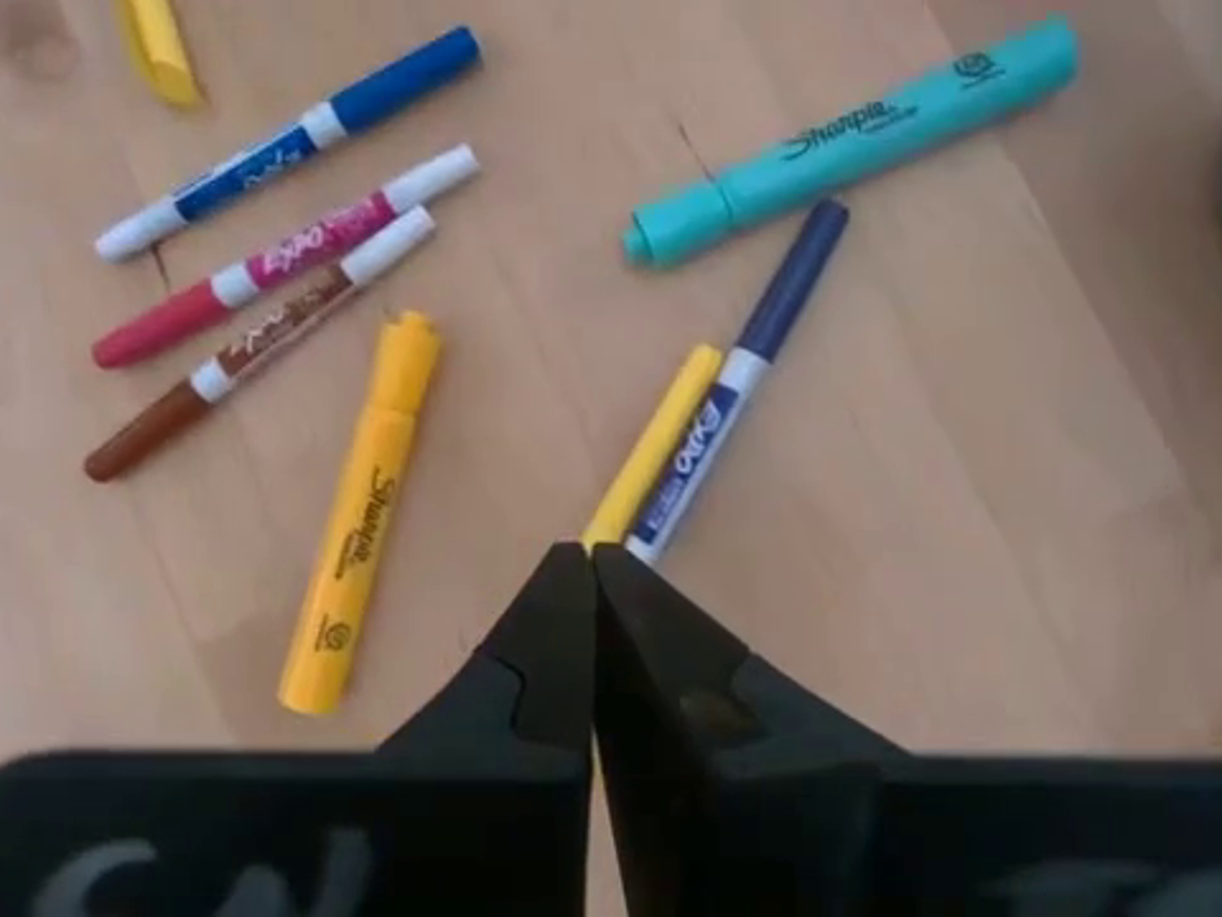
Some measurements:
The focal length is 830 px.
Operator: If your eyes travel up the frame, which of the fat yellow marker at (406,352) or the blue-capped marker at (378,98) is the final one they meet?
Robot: the blue-capped marker
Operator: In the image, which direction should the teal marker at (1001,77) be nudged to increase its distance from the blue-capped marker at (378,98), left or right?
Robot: right
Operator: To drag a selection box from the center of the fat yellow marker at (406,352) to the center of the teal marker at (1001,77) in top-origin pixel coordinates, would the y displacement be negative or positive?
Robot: negative
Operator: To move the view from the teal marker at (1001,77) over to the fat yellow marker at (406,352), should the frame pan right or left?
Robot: left
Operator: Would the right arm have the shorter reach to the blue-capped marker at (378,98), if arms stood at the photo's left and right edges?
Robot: no
